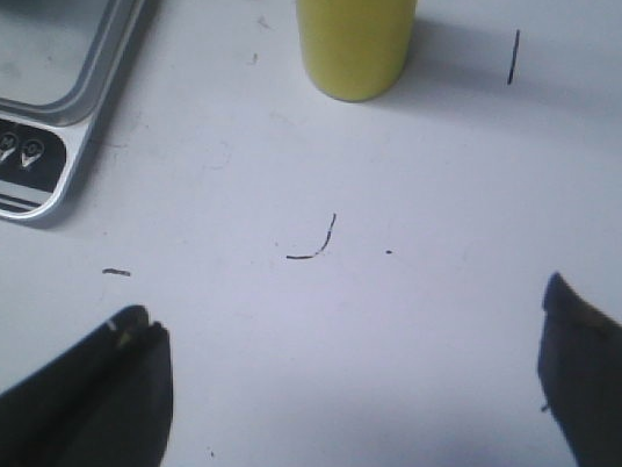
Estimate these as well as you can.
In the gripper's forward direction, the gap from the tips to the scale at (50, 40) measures 22.0cm.
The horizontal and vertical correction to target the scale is 16.1cm left and 3.6cm up.
